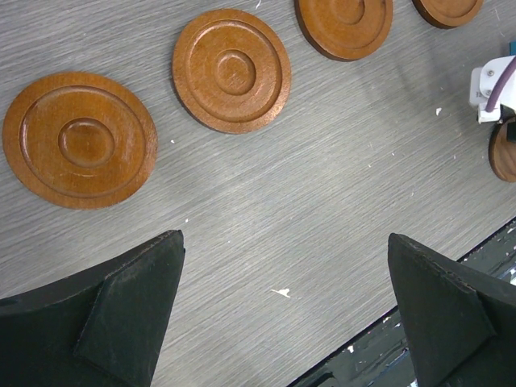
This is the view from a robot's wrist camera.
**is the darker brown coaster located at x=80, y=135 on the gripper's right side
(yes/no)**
No

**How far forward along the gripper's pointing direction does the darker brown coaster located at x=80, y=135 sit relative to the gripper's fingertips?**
Approx. 0.136 m

